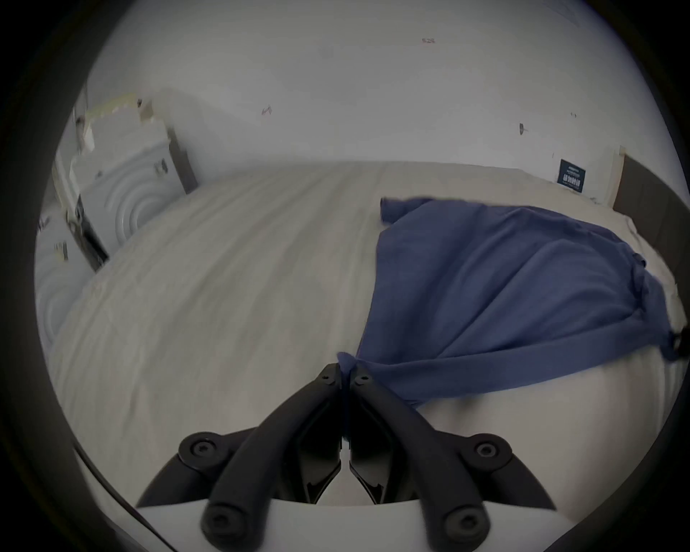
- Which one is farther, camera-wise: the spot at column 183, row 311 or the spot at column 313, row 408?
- The spot at column 183, row 311
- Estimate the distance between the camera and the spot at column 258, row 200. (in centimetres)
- 41.3 centimetres
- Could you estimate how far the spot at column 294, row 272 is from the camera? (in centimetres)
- 20.9 centimetres
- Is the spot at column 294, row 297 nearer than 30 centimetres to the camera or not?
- Yes
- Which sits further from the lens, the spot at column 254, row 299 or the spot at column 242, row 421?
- The spot at column 254, row 299
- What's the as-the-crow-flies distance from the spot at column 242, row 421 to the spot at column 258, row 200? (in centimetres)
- 43.0 centimetres
